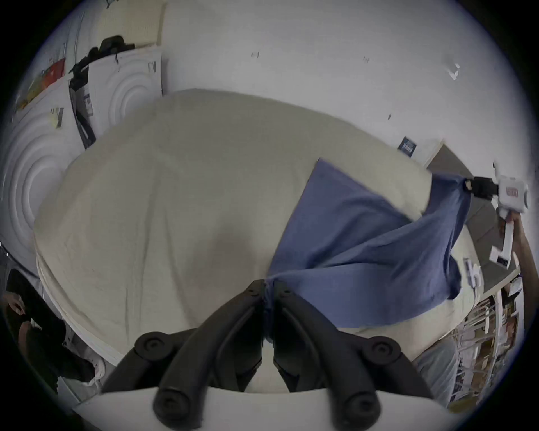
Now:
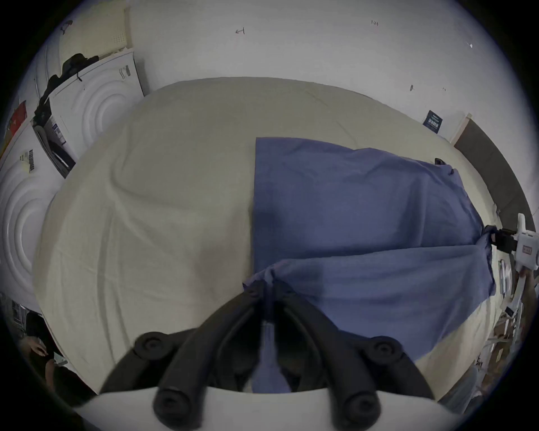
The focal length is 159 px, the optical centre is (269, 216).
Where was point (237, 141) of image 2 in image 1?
[252, 144]
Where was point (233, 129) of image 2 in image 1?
[249, 137]
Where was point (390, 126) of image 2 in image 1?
[358, 147]
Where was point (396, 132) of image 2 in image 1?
[363, 152]
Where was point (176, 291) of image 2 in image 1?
[219, 207]
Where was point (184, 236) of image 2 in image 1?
[225, 183]
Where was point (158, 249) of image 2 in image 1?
[207, 188]
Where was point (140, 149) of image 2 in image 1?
[180, 136]
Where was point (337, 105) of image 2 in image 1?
[319, 130]
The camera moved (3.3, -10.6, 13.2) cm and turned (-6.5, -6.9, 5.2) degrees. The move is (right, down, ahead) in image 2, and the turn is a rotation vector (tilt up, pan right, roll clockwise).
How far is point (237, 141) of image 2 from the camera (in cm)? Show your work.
Match in image 1: (252, 144)
Lens distortion: too large to triangulate
Depth ≈ 22.9 cm
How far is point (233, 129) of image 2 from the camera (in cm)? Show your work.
Match in image 1: (249, 137)
Lens distortion: too large to triangulate
Depth ≈ 25.1 cm
